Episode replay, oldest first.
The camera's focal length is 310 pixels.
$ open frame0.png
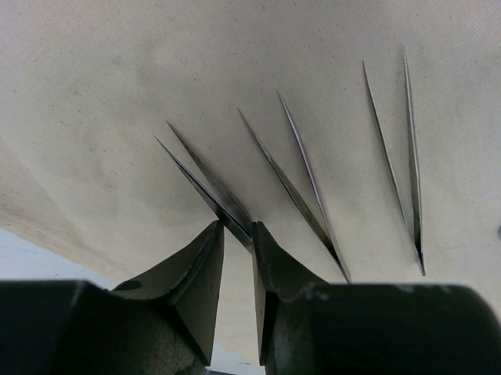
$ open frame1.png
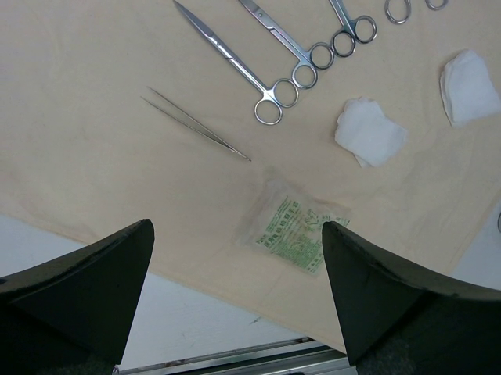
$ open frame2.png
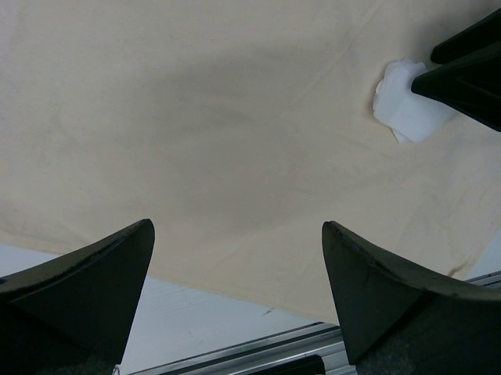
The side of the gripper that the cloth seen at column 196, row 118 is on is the left.
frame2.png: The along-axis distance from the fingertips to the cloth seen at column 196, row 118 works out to 133 mm.
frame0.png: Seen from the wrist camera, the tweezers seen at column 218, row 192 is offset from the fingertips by 9 mm left.
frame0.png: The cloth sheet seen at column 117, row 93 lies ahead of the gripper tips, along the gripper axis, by 15 mm.
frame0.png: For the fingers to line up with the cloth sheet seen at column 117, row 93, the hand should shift 43 mm left.
